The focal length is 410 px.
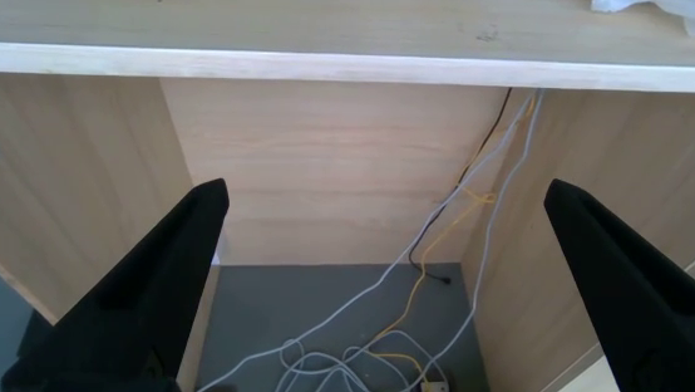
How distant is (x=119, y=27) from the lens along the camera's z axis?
0.888 feet

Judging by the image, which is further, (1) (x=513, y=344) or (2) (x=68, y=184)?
(1) (x=513, y=344)

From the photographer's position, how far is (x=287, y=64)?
26.9 centimetres

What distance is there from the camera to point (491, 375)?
1.02 m

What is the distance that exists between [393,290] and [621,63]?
3.180 ft

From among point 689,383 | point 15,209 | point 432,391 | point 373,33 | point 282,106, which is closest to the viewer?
point 689,383

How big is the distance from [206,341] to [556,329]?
2.730 ft

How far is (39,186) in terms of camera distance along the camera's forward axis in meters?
0.50

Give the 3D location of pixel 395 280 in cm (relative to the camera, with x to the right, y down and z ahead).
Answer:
(14.1, 25.0, 119.6)

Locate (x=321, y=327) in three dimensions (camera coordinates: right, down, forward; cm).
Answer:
(-6.8, 35.6, 110.6)

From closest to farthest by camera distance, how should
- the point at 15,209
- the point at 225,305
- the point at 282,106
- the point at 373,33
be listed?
the point at 373,33, the point at 15,209, the point at 282,106, the point at 225,305

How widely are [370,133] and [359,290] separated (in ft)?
1.61

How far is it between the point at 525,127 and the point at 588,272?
0.80 meters

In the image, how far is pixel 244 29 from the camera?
0.27 m

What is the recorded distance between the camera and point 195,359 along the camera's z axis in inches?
40.56

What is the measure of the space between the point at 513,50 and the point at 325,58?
0.417 ft

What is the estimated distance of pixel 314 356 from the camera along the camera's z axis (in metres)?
1.06

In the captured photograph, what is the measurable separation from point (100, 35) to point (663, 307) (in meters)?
0.31

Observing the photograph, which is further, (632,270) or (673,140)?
(673,140)

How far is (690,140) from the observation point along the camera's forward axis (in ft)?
1.59

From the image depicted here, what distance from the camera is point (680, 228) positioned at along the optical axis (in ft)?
1.61

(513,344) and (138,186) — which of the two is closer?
(138,186)

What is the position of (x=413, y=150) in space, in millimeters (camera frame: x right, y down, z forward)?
(148, -100, 930)
